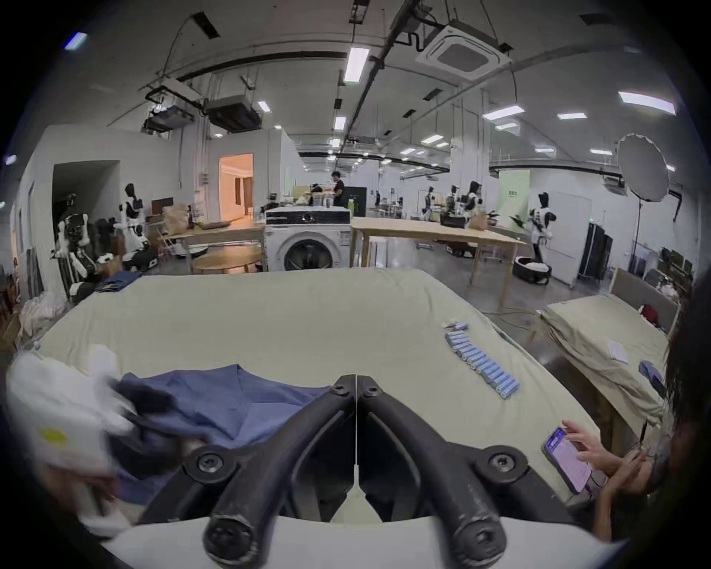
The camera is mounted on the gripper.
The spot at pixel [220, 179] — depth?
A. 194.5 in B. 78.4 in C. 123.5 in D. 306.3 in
A
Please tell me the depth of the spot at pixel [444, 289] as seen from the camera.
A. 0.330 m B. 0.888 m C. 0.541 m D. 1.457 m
B
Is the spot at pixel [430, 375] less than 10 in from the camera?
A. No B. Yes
A
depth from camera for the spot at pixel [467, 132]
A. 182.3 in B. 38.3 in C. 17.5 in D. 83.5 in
A
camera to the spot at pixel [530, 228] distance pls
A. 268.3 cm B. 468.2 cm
A
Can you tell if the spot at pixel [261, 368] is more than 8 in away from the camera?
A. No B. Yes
B
